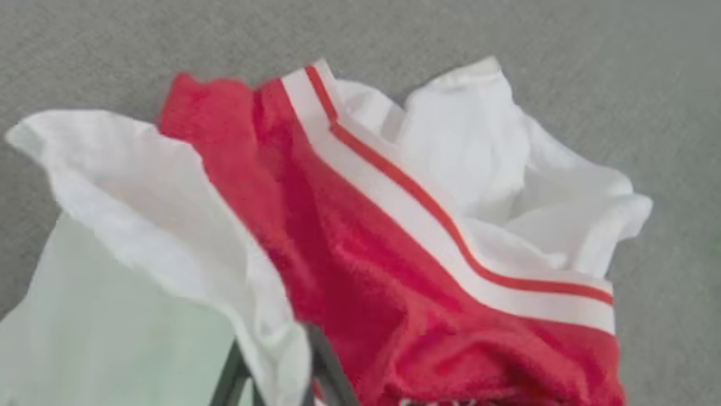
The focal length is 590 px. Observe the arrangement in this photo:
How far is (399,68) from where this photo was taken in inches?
11.69

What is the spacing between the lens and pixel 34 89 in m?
0.211

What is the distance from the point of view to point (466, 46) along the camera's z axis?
0.323 meters

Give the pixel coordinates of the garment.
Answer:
(358,270)

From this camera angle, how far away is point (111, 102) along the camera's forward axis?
0.731 feet

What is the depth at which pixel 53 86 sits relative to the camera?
21.4cm

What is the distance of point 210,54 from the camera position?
249 mm

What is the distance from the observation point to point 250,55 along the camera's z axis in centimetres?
26.0
